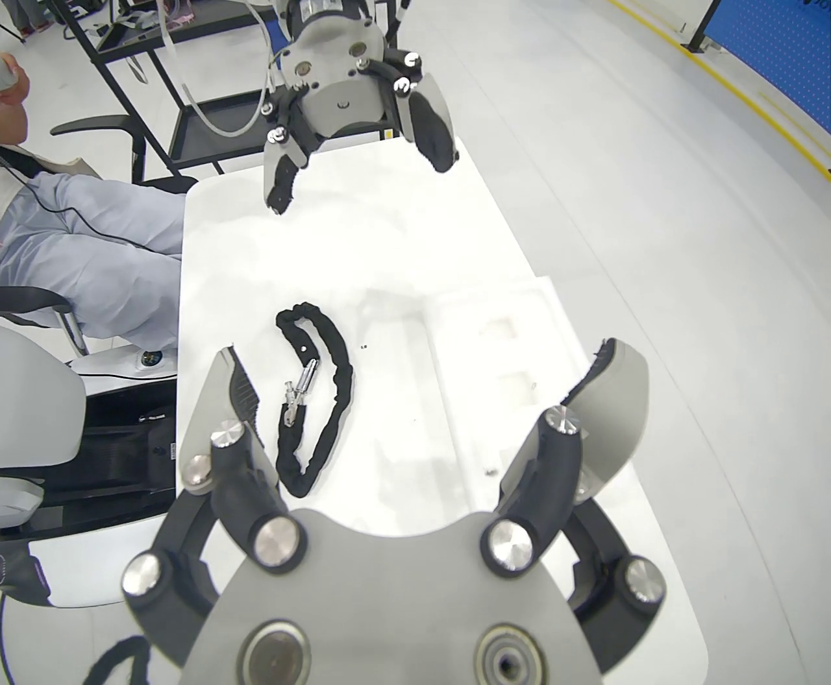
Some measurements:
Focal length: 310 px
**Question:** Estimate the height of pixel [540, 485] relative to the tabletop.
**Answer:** Pixel [540, 485] is 369 mm above the tabletop.

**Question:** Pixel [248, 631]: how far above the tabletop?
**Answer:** Relative to the tabletop, the height of pixel [248, 631] is 384 mm.

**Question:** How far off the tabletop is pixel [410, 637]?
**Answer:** Measured up from the tabletop, pixel [410, 637] is at 384 mm.

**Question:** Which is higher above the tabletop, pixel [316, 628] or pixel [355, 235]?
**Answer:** The one that's higher is pixel [316, 628].

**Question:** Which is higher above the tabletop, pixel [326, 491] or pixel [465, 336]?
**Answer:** The one that's higher is pixel [465, 336].

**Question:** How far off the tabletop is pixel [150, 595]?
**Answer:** Measured up from the tabletop, pixel [150, 595] is at 373 mm.

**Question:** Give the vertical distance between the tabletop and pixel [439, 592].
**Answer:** Relative to the tabletop, the height of pixel [439, 592] is 381 mm.

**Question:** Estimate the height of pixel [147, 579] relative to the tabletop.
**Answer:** Measured up from the tabletop, pixel [147, 579] is at 372 mm.

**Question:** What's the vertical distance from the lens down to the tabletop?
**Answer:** The camera is 447 mm above the tabletop.

